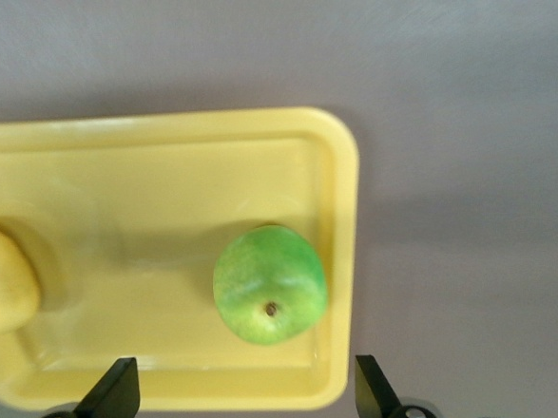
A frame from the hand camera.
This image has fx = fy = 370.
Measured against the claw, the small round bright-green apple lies right.
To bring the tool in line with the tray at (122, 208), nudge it left.
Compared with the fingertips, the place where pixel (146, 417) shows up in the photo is lower.
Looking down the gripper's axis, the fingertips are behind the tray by 0.13m.
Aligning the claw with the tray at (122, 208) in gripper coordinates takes 0.10m to the left and 0.06m up.
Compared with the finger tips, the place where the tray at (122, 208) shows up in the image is higher.
